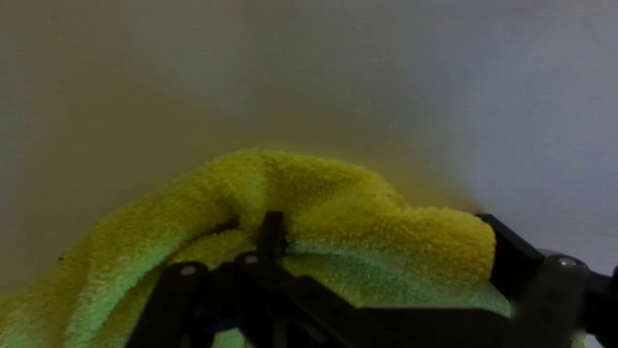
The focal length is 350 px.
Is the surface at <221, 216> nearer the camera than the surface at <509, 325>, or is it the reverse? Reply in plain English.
That would be the surface at <509, 325>.
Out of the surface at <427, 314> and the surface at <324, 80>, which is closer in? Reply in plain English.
The surface at <427, 314> sits closer.
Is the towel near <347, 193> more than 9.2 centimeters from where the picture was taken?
yes
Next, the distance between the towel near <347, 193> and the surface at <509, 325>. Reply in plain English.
approx 7.8 centimeters
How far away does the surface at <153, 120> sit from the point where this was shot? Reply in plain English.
16.8 centimeters or so.
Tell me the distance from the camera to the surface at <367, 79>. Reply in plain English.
Maybe 14.8 centimeters.
